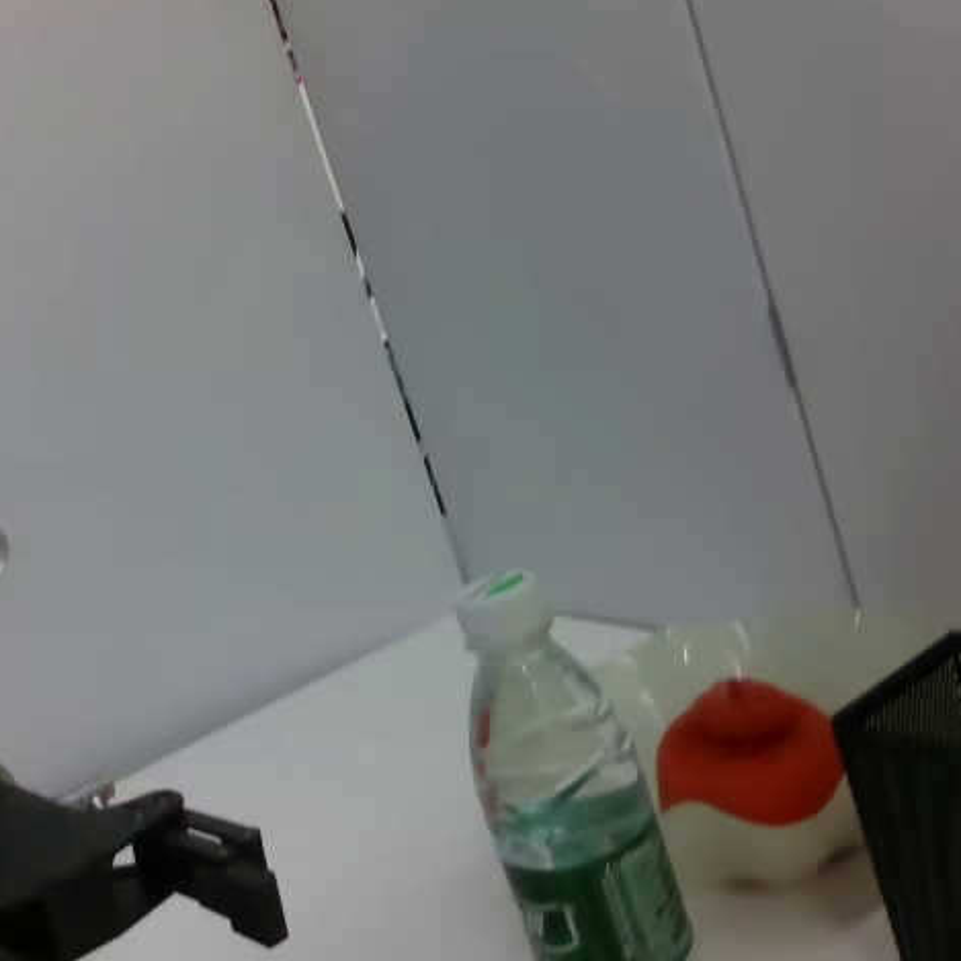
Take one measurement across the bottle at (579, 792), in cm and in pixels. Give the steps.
Physical span ≈ 5.8 cm
Edge pixels: (486, 821), (643, 773)
Apparent span = √((643 - 486)² + (821 - 773)²) = 164 px
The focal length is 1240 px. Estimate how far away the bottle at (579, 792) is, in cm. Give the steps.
Depth = focal length × physical span / apparent span = 1240 × 5.8 / 164 = 43.9 cm
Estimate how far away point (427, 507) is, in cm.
103.1
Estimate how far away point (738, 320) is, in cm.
68.6
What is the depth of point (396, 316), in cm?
98.6
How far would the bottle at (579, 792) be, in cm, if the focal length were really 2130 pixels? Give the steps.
Depth = focal length × physical span / apparent span = 2130 × 5.8 / 164 = 75.3 cm
